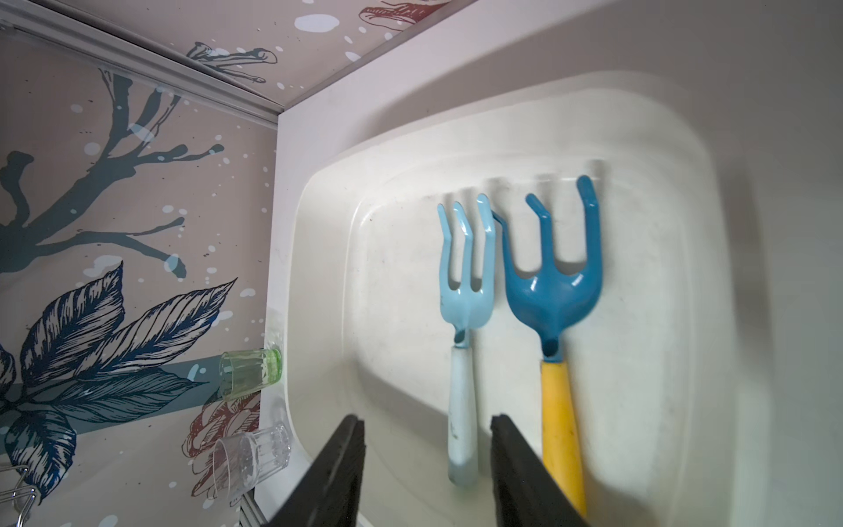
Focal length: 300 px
- Looking at the image, is the darker blue rake at (555, 292) to the left or to the right of the gripper's fingertips?
- right
- fingertips to the right of the light blue rake at (466, 292)?
- no
